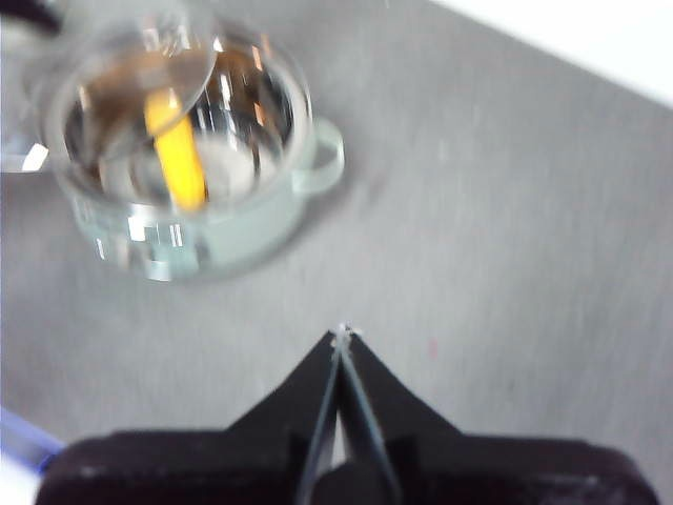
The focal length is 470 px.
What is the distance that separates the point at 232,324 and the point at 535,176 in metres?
0.42

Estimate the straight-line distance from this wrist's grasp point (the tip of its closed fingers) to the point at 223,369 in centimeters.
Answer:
36.7

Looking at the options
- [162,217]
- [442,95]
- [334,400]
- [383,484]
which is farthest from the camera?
[442,95]

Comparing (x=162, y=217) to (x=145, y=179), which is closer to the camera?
(x=162, y=217)

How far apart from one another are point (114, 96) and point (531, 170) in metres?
0.49

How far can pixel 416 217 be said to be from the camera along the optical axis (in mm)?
567

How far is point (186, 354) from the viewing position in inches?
18.53

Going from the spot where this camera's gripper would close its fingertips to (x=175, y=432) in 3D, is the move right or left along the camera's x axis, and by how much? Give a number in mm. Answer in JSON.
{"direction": "left", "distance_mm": 21}

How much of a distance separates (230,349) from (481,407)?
0.849 ft

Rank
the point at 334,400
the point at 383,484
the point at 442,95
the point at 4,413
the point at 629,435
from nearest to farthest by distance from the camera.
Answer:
1. the point at 383,484
2. the point at 334,400
3. the point at 4,413
4. the point at 629,435
5. the point at 442,95

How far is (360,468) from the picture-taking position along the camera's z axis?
0.09 meters

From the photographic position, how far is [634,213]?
604mm

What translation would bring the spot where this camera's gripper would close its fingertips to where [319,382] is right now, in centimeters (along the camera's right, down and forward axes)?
(-0.5, 0.1, -3.7)

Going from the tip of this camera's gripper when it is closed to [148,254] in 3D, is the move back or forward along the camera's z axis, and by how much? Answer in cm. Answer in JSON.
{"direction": "forward", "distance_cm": 28.4}

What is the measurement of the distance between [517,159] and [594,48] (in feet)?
0.72

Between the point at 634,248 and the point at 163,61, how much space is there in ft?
1.90

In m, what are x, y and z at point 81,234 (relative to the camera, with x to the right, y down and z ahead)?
(-0.282, -0.018, 0.510)

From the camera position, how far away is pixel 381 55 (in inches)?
26.52

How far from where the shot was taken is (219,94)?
1.699 feet

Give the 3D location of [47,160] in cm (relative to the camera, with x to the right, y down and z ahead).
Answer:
(-25.9, -7.9, 41.5)

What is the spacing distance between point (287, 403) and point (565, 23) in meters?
0.75

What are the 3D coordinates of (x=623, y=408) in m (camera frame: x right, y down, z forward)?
(0.289, 0.164, 0.496)

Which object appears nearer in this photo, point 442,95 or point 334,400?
point 334,400

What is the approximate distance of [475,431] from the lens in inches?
18.48

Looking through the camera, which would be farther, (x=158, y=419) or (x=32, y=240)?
(x=32, y=240)

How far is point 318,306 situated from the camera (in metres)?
0.51

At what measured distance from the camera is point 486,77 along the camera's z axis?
0.68 m
